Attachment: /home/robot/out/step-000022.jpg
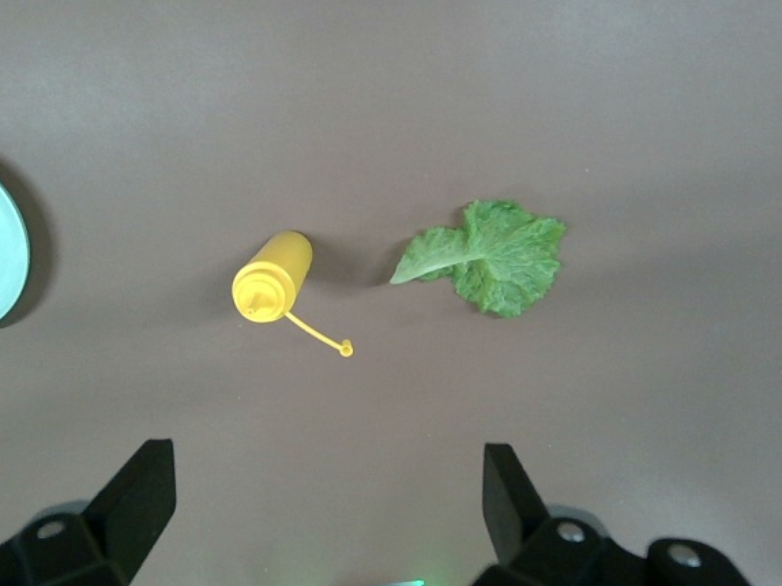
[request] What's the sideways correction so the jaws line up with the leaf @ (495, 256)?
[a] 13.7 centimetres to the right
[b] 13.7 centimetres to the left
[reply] a
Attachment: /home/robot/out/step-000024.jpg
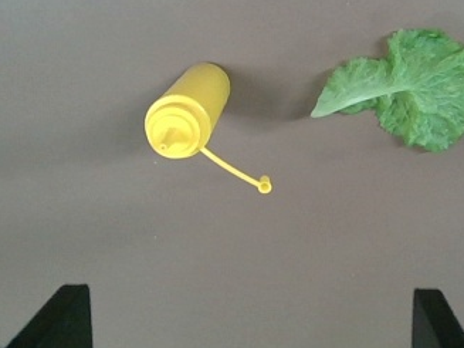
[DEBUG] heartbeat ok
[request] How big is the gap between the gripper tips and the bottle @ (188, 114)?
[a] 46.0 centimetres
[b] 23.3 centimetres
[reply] b
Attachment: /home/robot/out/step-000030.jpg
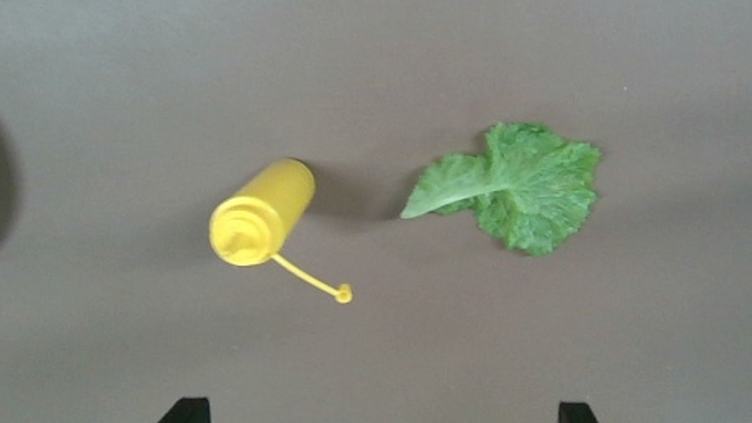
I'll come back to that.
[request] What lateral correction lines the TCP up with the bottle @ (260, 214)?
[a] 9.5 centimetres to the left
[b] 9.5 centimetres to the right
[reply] a
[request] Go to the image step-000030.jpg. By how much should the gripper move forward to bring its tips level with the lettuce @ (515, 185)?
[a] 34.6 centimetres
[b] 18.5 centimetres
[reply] a
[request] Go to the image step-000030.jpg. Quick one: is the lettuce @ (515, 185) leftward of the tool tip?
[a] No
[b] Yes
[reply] a
